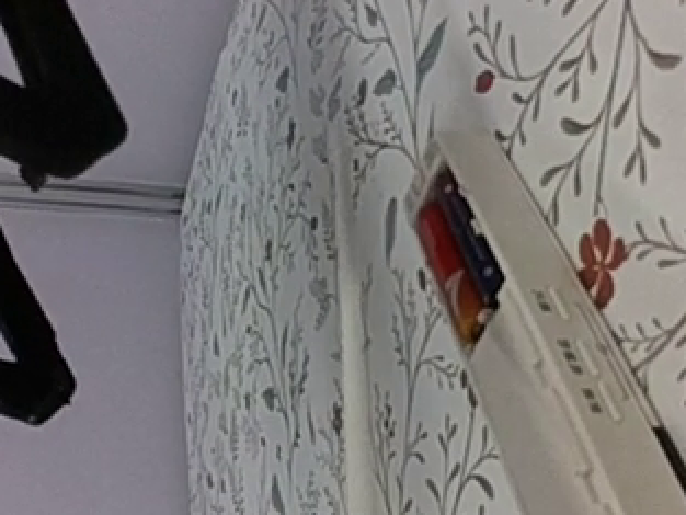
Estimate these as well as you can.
**Assess if point [264, 112] is at a larger distance from the camera than point [23, 321].**
yes

**Which of these two is further from the camera: point [656, 408], point [595, 204]?**
point [595, 204]

**How far is point [627, 29] from where the picture was taken, in cm?**
15.6 cm

**What's the camera depth reading for point [128, 456], in cm?**
75.5 cm

**Could you check if point [612, 373] is closer to the camera than 20 cm?**
yes

